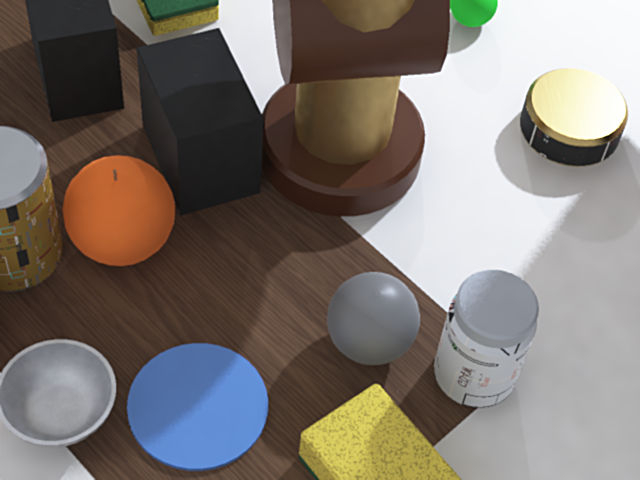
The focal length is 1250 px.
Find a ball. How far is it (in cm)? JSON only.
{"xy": [373, 318], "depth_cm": 86.4}
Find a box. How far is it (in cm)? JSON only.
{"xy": [200, 120], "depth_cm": 91.5}
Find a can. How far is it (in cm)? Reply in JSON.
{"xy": [573, 117], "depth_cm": 101.8}
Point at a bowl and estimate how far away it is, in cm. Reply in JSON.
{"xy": [56, 393], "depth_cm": 88.0}
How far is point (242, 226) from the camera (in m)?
0.98
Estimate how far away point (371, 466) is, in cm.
82.7
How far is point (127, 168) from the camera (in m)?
0.91
